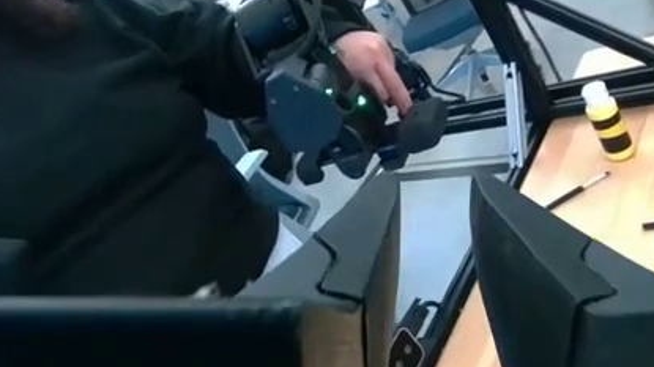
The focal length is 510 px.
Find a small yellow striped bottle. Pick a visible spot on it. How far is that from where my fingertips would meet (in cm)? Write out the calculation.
Where the fingertips would meet: at (441, 195), depth ≈ 10.9 cm
Small yellow striped bottle: at (602, 106), depth ≈ 58.9 cm
Forward = object depth - fingertip depth = 58.9 - 10.9 = 48.0 cm
Right of the fingertips ≈ 23.4 cm
Down from the fingertips ≈ -2.0 cm
Total distance = sqrt(forward^2 + right^2 + down^2) = sqrt(48.0^2 + 23.4^2 + (-2.0)^2) = 53.4 cm
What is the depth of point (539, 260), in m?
0.070
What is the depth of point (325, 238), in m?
0.074
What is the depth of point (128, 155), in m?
0.552
